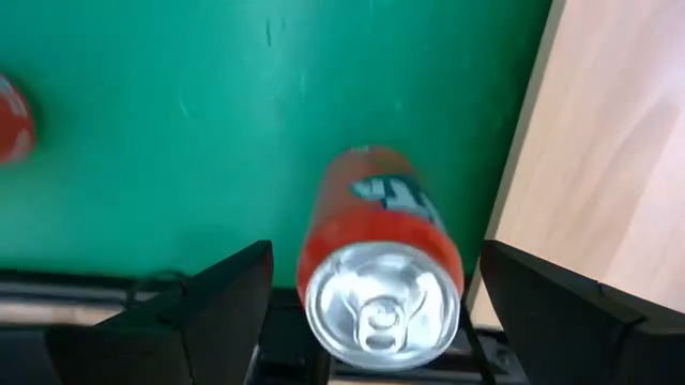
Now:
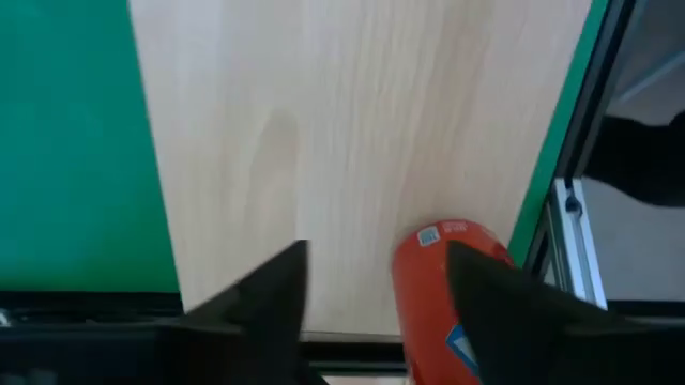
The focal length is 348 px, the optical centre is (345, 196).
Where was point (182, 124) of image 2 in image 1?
[599, 116]
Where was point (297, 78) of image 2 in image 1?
out of view
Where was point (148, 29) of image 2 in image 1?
[609, 24]
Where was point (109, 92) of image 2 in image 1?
[455, 92]
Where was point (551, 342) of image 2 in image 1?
on the gripper
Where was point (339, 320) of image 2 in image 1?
hidden
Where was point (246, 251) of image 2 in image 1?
[600, 250]
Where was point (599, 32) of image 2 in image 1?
out of view
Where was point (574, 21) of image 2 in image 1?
out of view
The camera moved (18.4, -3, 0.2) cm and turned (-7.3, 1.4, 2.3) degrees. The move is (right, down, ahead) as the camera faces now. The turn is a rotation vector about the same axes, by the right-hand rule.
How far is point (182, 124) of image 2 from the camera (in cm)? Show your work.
Match in image 1: (599, 116)
Lens distortion: small
Corrected for the turn = (599, 116) rotated by (7.3, -1.4, -2.3) degrees = (592, 59)
Shift in x = 592 - 182 = 410 px
Pixels from centre = 592 - 345 = 247 px
Depth = (focal length · move right - pixels from centre · move ahead) / shift = (348 · 18.4 - 247 · 0.2) / 410 = (6403.2 - 49.4) / 410 = 6353.8 / 410 = 15.5 cm
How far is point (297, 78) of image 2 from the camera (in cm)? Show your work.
Match in image 1: out of view, so can't triangulate
Depth ≈ 14.6 cm
